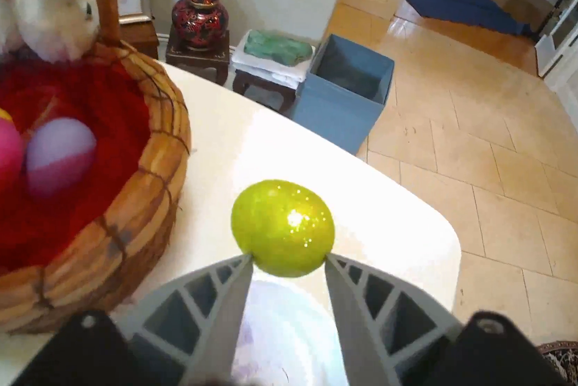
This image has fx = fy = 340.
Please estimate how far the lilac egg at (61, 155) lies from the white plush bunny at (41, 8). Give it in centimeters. 11.8
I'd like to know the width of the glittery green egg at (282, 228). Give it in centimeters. 3.8
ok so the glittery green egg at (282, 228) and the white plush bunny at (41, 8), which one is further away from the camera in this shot white plush bunny
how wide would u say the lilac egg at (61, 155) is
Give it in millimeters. 43
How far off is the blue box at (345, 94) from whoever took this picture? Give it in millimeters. 1292
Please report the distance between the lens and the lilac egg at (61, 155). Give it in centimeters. 18.3
